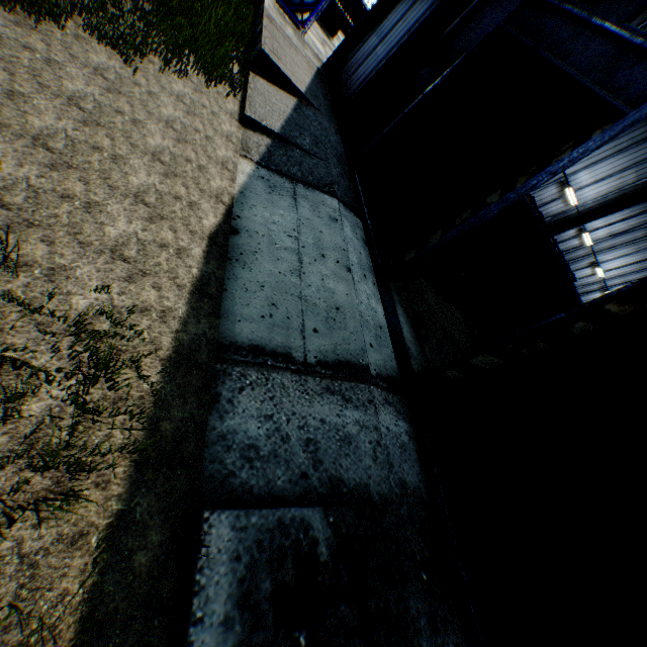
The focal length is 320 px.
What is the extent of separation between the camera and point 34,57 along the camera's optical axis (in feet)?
12.8

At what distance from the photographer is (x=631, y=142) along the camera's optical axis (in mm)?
16078

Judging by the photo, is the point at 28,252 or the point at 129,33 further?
the point at 129,33

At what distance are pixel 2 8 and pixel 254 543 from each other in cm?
665

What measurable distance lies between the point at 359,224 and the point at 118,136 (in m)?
4.87

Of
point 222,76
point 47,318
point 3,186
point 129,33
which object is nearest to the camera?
point 47,318

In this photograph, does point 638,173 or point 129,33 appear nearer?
point 129,33

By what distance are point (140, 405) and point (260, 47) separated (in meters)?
10.1

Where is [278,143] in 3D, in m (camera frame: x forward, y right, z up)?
(7.48, -1.04, 4.17)

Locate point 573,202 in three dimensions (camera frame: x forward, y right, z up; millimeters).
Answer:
(19125, 14792, 7142)

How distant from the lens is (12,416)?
7.25 ft

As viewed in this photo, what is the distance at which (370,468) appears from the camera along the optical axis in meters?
3.92

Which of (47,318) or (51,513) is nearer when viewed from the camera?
(51,513)

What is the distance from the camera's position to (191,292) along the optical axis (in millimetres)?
3957

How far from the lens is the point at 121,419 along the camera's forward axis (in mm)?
2777

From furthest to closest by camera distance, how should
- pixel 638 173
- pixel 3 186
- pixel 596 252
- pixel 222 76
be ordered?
pixel 596 252, pixel 638 173, pixel 222 76, pixel 3 186

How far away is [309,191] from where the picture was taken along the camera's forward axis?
22.7 ft

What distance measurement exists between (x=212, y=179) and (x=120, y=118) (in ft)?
4.56

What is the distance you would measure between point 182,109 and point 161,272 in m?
3.75

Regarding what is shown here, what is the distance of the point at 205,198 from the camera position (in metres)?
5.00

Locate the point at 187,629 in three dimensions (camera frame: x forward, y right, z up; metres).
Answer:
(2.30, -0.97, -2.17)

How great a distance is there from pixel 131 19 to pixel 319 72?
891cm

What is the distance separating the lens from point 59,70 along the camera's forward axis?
4078mm
